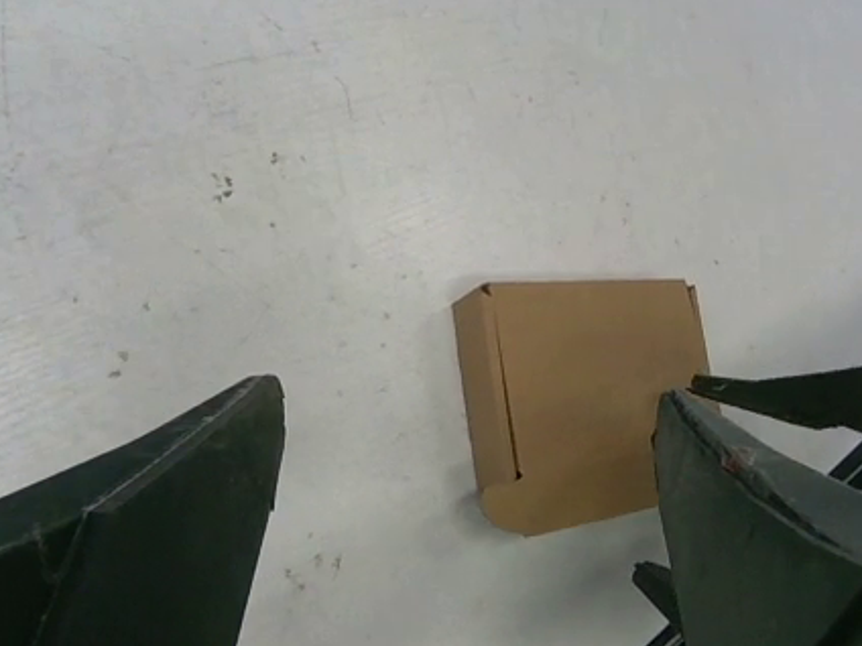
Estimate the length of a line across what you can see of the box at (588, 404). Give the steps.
Physical size ≈ 10.5 cm
Opposite edges: (573, 284), (603, 519)
Size in pixels = √((603 − 573)² + (519 − 284)²) = 237 px
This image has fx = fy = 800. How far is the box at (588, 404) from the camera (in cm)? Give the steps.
Depth = focal length × physical size ÷ size in pixels = 800 × 10.5 ÷ 237 = 35.4 cm
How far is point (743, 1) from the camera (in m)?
0.534
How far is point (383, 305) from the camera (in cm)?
33.9
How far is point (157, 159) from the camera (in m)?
0.298
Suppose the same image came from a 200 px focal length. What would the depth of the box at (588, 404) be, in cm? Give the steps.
Depth = focal length × physical size ÷ size in pixels = 200 × 10.5 ÷ 237 = 8.9 cm
